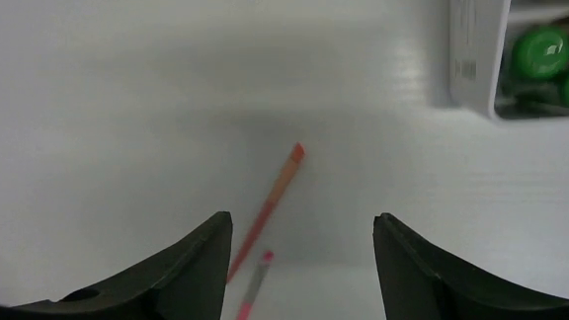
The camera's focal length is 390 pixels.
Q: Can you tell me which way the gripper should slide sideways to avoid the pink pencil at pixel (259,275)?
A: right
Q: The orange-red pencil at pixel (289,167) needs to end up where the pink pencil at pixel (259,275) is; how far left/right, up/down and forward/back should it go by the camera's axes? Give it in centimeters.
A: left 2.1, down 6.9, forward 1.9
